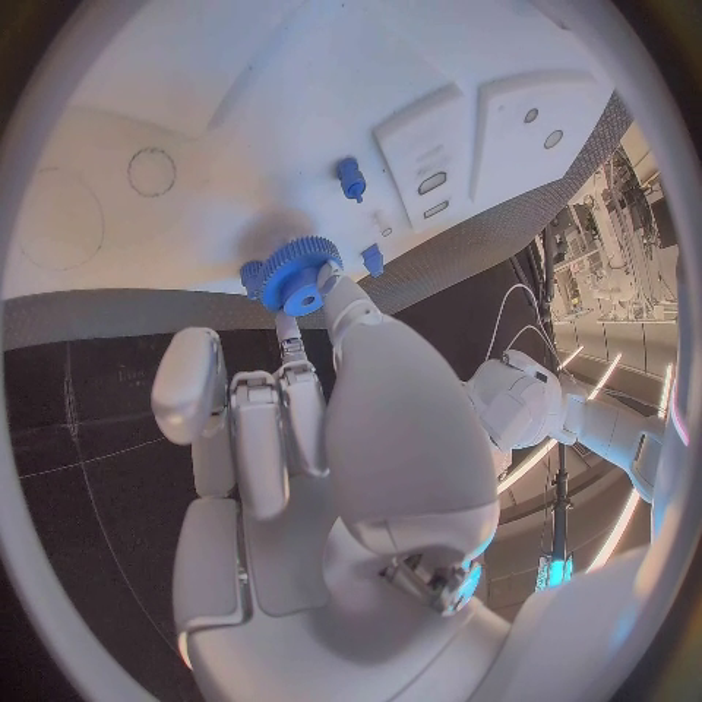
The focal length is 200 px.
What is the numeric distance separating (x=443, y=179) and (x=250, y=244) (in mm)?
147

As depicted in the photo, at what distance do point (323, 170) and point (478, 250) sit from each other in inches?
14.10

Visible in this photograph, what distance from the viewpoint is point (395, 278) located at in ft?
1.088

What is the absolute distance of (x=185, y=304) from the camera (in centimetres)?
15.5

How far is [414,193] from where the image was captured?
125 millimetres

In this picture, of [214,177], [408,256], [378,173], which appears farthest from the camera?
[408,256]

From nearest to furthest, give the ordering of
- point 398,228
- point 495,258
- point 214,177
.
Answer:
1. point 214,177
2. point 398,228
3. point 495,258

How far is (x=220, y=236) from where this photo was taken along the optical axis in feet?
0.341

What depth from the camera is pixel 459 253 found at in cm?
30.6

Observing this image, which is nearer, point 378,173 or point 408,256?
point 378,173

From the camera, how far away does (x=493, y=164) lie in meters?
0.104

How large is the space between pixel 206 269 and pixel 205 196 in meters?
0.063

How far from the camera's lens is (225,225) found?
0.325 feet

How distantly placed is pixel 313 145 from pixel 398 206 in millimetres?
94

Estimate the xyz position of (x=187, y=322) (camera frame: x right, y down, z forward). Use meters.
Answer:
(-0.182, -0.026, 0.186)

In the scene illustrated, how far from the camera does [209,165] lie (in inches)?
2.44

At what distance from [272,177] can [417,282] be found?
37.8cm

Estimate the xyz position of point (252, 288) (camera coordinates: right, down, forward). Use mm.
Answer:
(-74, -39, 145)

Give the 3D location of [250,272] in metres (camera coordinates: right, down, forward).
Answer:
(-0.075, -0.050, 0.143)

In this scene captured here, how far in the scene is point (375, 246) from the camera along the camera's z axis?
0.196m

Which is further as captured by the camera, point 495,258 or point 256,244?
point 495,258

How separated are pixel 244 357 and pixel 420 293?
0.718m

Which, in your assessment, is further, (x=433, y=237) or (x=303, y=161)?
(x=433, y=237)
